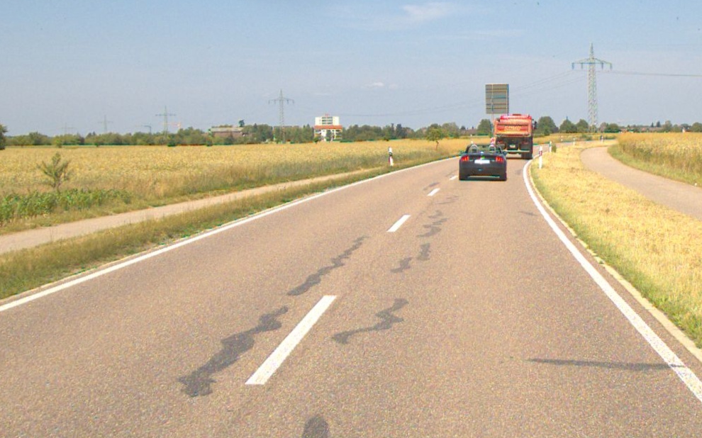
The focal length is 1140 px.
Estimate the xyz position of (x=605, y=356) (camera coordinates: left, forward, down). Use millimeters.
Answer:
(-1829, 8156, 951)

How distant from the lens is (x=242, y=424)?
6.33m

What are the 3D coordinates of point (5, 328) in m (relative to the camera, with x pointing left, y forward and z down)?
(2.75, 9.67, 0.82)

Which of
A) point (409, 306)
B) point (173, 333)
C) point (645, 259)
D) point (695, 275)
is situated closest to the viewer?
point (173, 333)

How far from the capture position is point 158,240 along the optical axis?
17.7 m

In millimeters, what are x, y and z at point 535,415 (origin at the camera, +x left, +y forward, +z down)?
(-1058, 6564, 1076)

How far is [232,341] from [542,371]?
2.54 meters

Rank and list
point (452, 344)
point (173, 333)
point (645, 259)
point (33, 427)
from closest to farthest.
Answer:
point (33, 427), point (452, 344), point (173, 333), point (645, 259)

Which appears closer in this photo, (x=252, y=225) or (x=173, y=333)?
(x=173, y=333)

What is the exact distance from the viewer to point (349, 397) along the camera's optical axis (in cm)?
695

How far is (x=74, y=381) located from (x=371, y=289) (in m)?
4.75

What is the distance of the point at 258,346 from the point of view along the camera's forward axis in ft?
28.7

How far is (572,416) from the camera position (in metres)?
6.52

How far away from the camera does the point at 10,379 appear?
7759 mm

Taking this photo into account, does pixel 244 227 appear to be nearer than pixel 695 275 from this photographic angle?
No

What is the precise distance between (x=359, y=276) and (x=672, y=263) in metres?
3.85

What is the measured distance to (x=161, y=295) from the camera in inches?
453

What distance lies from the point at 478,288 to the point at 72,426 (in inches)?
244

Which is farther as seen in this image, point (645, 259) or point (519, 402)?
point (645, 259)

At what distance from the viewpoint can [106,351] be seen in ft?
28.1

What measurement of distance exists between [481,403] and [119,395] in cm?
217

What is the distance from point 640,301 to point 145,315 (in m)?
4.65

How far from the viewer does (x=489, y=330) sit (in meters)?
9.32
